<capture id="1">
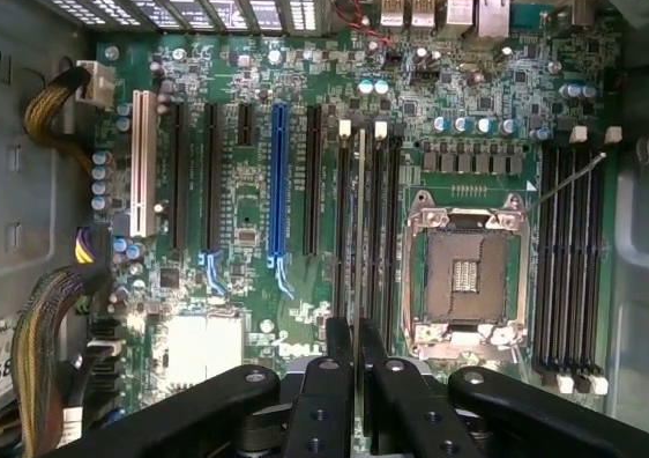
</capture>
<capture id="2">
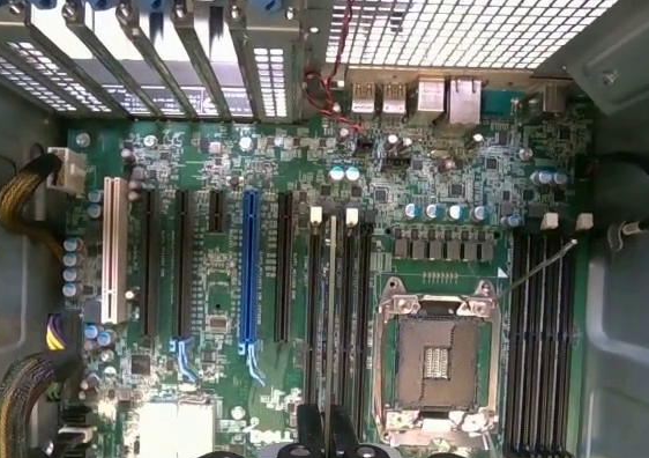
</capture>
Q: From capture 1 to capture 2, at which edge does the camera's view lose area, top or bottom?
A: Bottom.
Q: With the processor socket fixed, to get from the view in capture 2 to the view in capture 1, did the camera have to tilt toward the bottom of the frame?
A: Yes.
